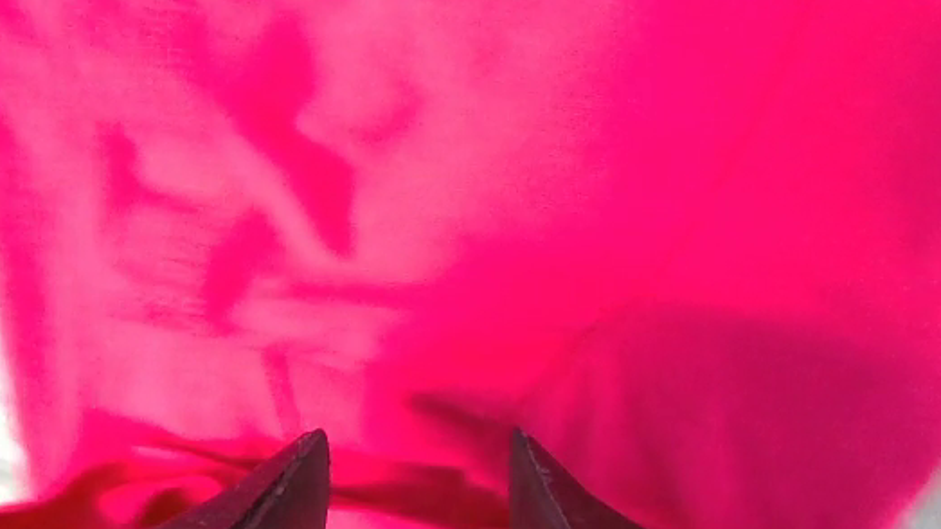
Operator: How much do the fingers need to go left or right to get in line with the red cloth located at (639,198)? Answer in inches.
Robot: Right: 1.8 in.
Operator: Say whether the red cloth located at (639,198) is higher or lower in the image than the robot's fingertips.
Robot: Higher.
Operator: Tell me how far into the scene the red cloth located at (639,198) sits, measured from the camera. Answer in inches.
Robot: 5.5 in.
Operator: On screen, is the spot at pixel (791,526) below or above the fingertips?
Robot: Below.
